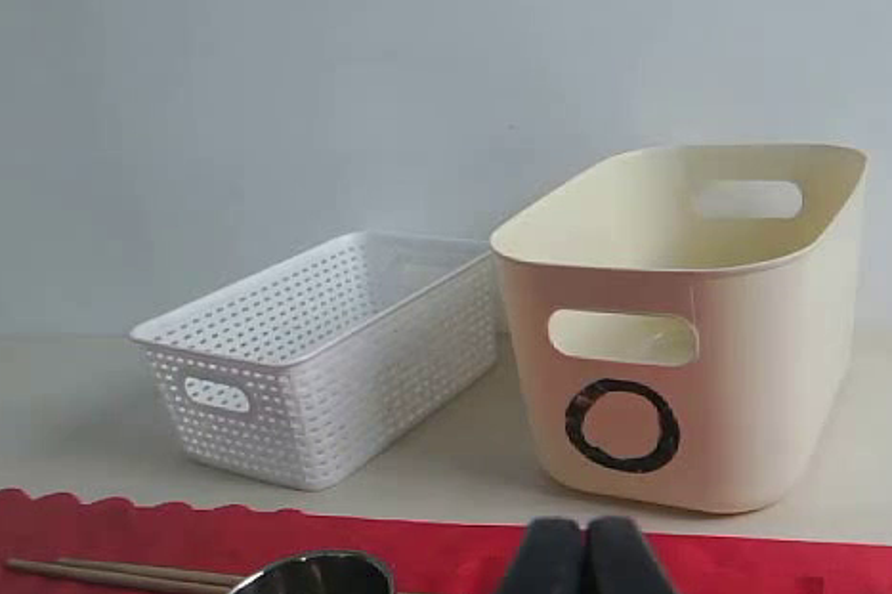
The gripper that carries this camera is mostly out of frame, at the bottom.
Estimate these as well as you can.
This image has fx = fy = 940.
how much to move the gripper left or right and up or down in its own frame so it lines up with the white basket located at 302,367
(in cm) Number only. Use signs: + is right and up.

[-14.5, -12.5]

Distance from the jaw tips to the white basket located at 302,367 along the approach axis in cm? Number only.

37.0

